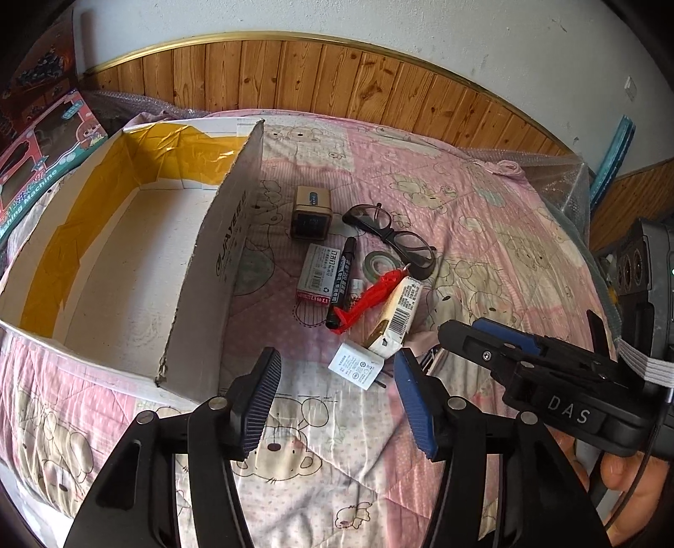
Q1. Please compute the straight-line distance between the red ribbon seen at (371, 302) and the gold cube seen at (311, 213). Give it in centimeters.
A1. 12.4 centimeters

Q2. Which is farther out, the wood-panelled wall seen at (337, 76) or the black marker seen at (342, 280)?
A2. the wood-panelled wall

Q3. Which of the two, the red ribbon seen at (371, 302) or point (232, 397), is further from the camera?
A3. the red ribbon seen at (371, 302)

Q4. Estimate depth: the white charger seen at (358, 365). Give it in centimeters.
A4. 22.1 centimeters

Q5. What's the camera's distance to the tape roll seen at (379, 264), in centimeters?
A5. 32.0 centimeters

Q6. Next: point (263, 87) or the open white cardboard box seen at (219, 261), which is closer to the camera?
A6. the open white cardboard box seen at (219, 261)

